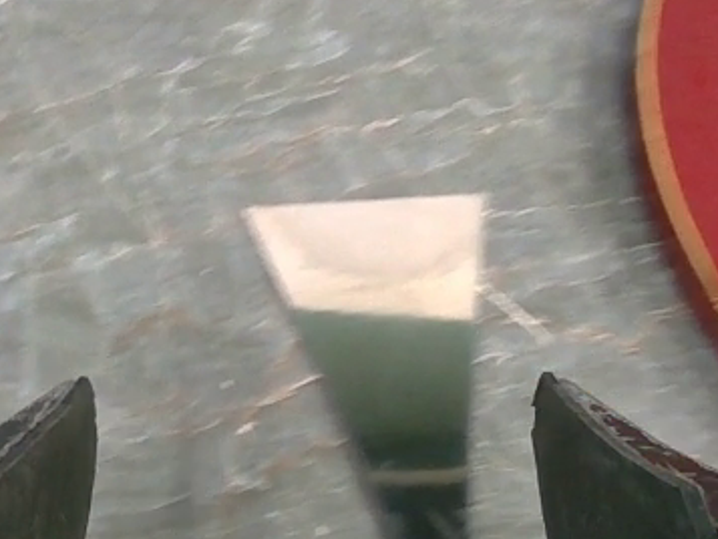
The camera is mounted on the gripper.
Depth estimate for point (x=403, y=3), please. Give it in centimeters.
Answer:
about 33.0cm
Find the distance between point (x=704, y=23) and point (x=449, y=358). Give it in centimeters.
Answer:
about 18.1cm
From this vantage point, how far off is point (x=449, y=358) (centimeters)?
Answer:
about 27.6cm
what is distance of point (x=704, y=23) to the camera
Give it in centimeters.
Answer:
about 35.0cm
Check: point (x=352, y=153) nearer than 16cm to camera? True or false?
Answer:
false
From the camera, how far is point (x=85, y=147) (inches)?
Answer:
about 11.1in
